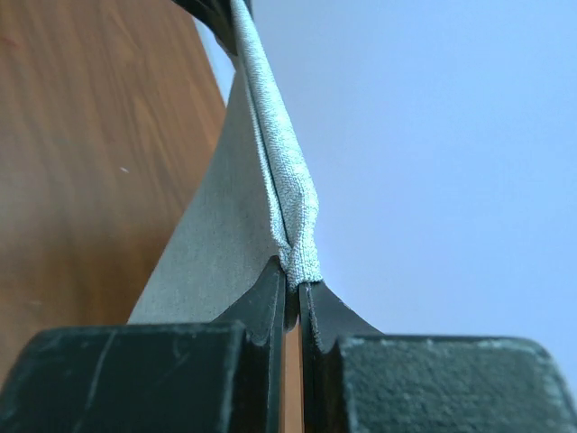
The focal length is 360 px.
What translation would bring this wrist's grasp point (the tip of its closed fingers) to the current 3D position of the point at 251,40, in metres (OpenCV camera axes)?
(-0.023, -0.116, 0.040)

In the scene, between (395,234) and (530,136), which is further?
(395,234)

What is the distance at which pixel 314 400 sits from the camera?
0.206 feet

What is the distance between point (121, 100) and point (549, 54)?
19.14 inches

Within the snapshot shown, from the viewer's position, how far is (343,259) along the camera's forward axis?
0.51m

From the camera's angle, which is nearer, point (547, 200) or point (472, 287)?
point (547, 200)

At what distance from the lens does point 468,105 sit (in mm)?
382

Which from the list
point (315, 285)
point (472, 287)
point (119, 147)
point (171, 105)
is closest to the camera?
point (315, 285)

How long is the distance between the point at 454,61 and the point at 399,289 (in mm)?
274

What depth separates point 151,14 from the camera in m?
0.57

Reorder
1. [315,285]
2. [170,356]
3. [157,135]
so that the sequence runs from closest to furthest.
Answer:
1. [170,356]
2. [315,285]
3. [157,135]

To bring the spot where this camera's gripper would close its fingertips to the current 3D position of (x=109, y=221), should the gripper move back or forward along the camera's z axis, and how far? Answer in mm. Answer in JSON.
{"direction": "forward", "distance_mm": 234}

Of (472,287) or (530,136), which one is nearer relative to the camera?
(530,136)

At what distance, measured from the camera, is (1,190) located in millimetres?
322

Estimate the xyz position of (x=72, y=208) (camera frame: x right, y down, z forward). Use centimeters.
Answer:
(-23.0, -1.4, 36.1)

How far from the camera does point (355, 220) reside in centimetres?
48.9

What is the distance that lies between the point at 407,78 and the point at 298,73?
175 mm

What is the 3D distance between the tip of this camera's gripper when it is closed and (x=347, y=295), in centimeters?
37.8

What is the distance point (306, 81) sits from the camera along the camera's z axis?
52.1cm

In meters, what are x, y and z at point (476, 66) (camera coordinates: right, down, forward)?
(0.192, -0.165, 0.372)

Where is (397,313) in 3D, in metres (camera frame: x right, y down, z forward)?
(0.132, 0.119, 0.461)

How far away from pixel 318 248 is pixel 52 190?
340 mm

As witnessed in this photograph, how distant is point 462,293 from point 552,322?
0.09 meters

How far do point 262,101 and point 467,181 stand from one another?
302 millimetres

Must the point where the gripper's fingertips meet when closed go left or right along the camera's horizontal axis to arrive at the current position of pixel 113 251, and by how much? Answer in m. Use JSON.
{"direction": "left", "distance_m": 0.192}

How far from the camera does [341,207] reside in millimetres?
502

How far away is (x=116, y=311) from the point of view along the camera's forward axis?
0.35 m
